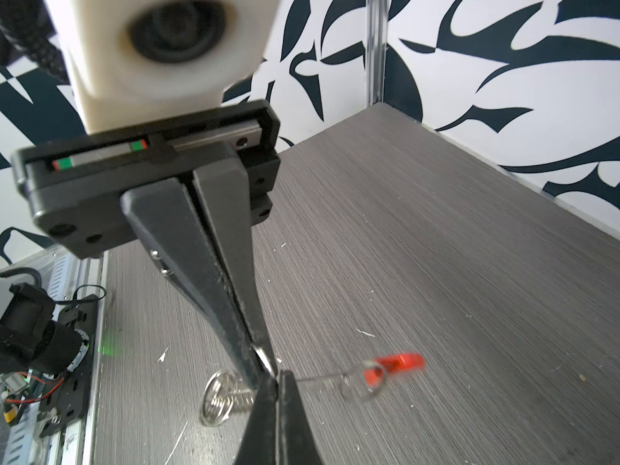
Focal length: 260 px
Input: Estimate the camera's range to point (6, 307). Answer in a sentence.
Output: It's 269 millimetres away.
Input: Estimate the camera's range to point (562, 93). Answer in a sentence.
Output: It's 399 millimetres away.
Input: Estimate the camera's range to point (377, 436). Answer in a sentence.
Output: It's 279 millimetres away.
